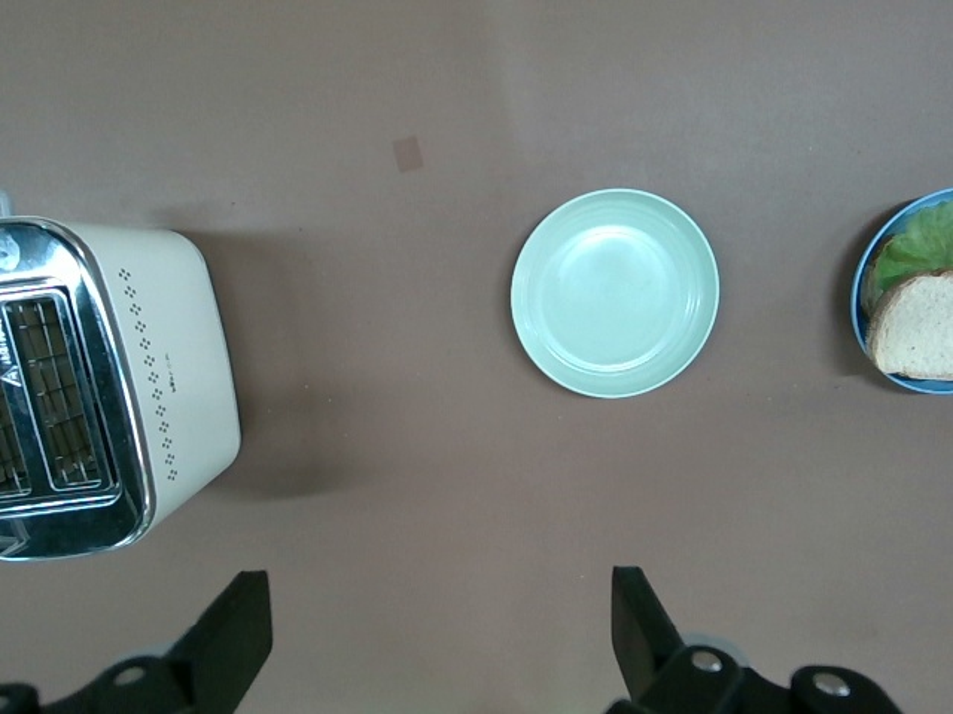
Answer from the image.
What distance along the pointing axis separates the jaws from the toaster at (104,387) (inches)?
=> 9.7 in
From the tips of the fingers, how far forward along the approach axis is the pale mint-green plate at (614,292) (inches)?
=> 16.3 in
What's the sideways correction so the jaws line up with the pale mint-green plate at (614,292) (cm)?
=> 14.0 cm to the right
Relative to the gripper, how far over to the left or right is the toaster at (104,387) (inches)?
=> 10.2 in to the left
